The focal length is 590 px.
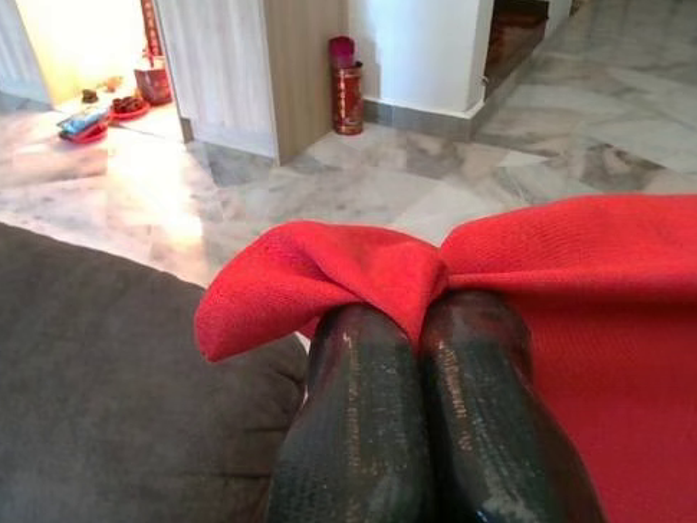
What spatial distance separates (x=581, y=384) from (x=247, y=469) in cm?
31.0

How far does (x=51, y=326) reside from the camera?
0.419 meters

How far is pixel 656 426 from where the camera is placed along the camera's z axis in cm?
10.8

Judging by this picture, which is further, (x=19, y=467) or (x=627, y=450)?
(x=19, y=467)

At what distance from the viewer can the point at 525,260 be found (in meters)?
0.096

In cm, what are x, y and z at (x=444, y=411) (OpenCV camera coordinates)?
(1.1, 1.7, 6.4)

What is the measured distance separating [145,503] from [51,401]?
0.316 feet

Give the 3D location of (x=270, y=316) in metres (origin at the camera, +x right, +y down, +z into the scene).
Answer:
(-0.012, 0.008, 0.088)

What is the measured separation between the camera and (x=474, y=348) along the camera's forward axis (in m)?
0.070

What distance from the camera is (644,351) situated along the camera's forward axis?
105mm

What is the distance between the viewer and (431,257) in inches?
3.44

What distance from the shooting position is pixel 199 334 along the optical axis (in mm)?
97

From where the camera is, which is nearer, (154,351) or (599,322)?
(599,322)

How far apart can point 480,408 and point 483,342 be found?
0.035 feet

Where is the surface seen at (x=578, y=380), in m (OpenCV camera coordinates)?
(0.042, 0.022, 0.104)

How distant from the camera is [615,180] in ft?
5.496

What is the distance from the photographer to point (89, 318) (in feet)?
1.395

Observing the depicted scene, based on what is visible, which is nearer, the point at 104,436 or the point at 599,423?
the point at 599,423

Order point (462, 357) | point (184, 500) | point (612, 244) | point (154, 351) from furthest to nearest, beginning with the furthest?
point (154, 351) → point (184, 500) → point (612, 244) → point (462, 357)

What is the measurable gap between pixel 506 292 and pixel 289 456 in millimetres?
47

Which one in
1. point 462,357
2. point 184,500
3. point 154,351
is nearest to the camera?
point 462,357

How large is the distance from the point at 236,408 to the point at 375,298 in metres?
0.323

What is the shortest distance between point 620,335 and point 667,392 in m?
0.016
